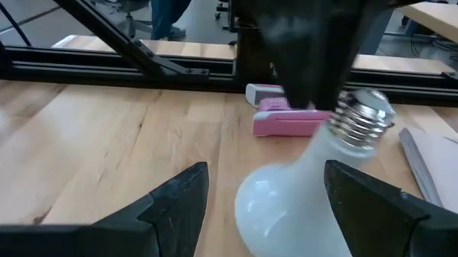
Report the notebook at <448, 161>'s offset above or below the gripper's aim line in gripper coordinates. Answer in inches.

down by 2.6 inches

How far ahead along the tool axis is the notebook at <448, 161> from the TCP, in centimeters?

14.7 centimeters

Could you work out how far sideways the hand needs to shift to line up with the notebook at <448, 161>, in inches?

right by 8.4 inches

